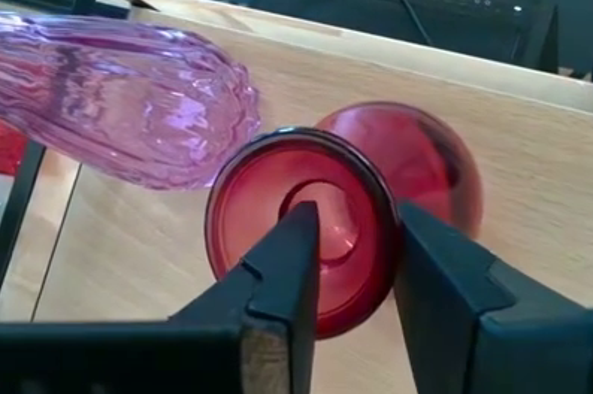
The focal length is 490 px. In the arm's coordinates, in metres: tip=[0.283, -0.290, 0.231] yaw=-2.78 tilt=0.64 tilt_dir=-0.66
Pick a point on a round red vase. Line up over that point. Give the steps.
Round red vase: at (347, 223)
Going straight down, the gripper lands at: (355, 219)
Error right in the image ≈ 0.000 m
Error up in the image ≈ -0.001 m
Image right, in the arm's axes = (cos(yaw), sin(yaw)) = (cos(-2.78), sin(-2.78)) = (-0.935, -0.354)
Image up, in the arm's axes = (-sin(yaw), cos(yaw)) = (0.354, -0.935)
Move = error right · image right + error up · image up = 0.000 · (-0.935, -0.354) + (-0.001) · (0.354, -0.935) = (0.000, 0.001) m
Target = tip + move = (0.283, -0.290) + (0.000, 0.001) = (0.283, -0.289) m
Length of the move = √(0.000² + 0.001²) = 0.001 m
Lined up before the move (within 0.02 m)? 0.001 < 0.02, so yes
